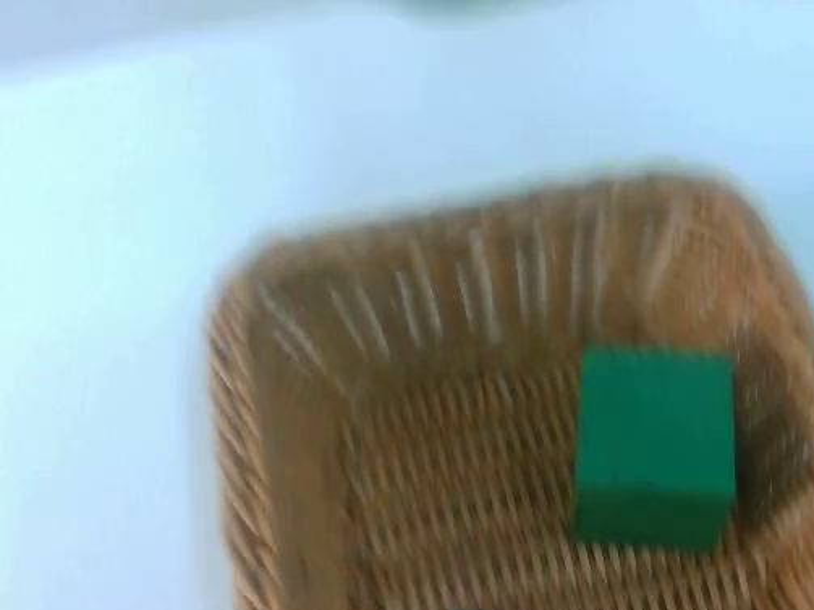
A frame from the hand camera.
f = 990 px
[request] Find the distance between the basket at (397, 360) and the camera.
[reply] 37.1 cm.
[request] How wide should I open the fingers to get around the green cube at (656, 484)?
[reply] 4.8 cm.
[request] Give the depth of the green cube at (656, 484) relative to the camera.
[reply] 30.3 cm.
